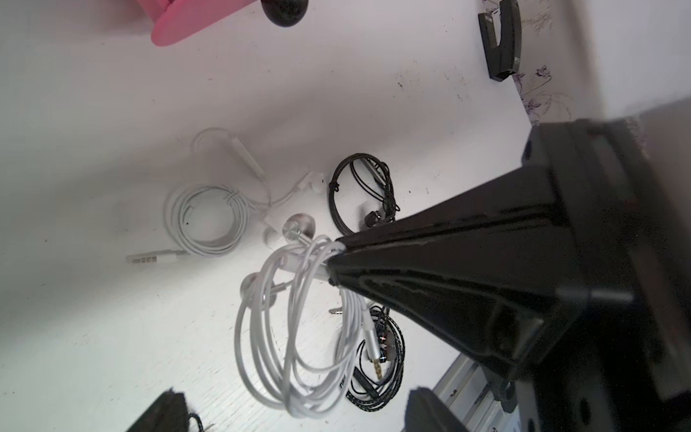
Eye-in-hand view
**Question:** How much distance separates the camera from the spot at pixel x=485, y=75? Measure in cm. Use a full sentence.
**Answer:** The spot at pixel x=485, y=75 appears at a camera distance of 53.2cm.

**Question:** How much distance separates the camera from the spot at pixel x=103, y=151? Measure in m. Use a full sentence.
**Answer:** Looking through the camera, the spot at pixel x=103, y=151 is about 0.192m away.

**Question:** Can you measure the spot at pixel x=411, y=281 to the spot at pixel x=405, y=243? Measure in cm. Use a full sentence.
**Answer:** The distance of the spot at pixel x=411, y=281 from the spot at pixel x=405, y=243 is about 1.4cm.

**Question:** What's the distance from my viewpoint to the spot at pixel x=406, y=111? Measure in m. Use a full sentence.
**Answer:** The camera sees the spot at pixel x=406, y=111 at a depth of 0.395m.

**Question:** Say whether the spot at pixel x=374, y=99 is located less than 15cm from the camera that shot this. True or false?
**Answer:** false

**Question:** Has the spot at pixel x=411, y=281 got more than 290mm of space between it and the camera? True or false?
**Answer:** false

